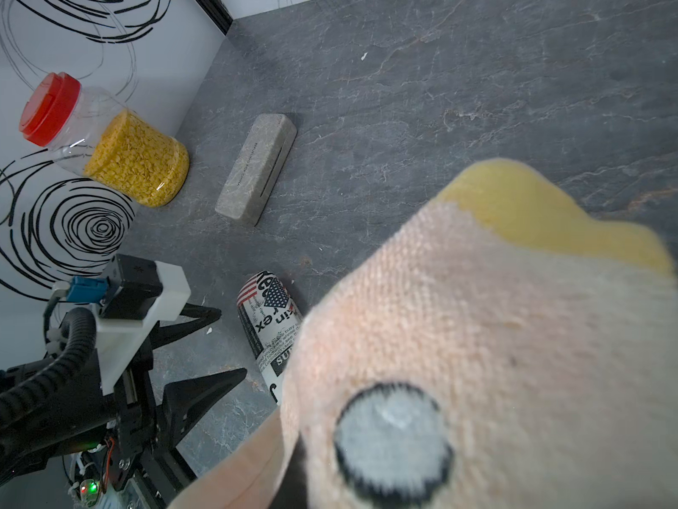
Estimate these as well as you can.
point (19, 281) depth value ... 56.1 centimetres
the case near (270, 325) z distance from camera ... 31.5 centimetres
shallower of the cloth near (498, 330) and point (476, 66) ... the cloth near (498, 330)
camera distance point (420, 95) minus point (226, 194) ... -7.6 centimetres
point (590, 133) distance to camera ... 24.8 centimetres
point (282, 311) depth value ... 31.8 centimetres
